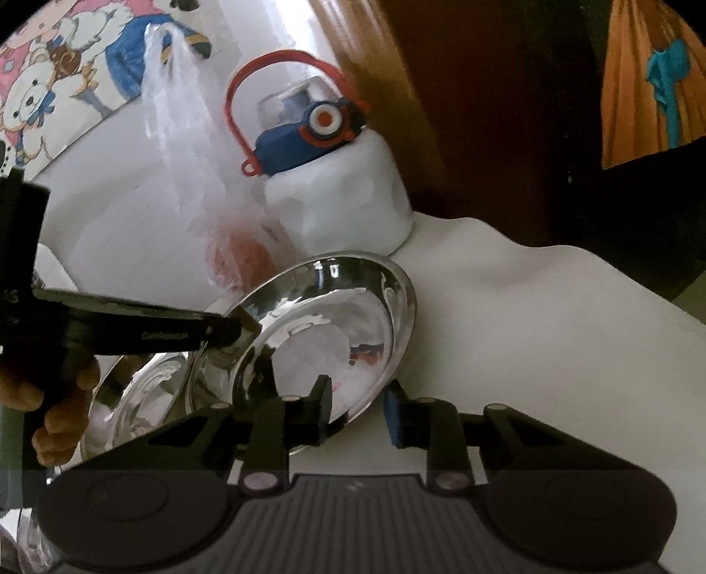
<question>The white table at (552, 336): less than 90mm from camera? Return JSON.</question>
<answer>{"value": false}</answer>
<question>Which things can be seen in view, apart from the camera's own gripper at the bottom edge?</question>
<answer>In view are shiny bowls, a whitish bottle with a blue lid and red handle, a clear plastic bag, a cartoon picture, orange cloth with a teal tie, and a hand with a black tool.</answer>
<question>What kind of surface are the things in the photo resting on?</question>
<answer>They are resting on a plain white surface that looks like a tabletop.</answer>
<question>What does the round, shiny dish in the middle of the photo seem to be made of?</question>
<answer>It seems to be made of polished metal, such as stainless steel.</answer>
